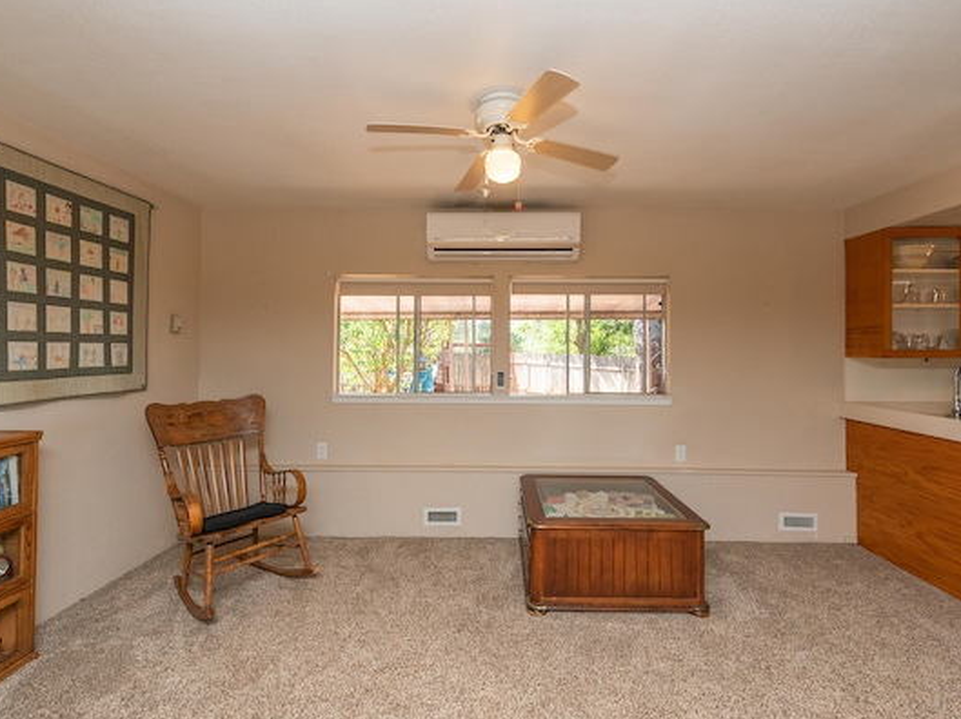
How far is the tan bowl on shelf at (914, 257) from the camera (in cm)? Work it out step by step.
Opposite edges: (893, 254), (932, 254)
True span ≈ 24.0 cm
Apparent span = 932 − 893 = 39 px
Focal length ≈ 490 px
Depth = focal length × true span ÷ apparent span = 490 × 24.0 ÷ 39 = 301.5 cm
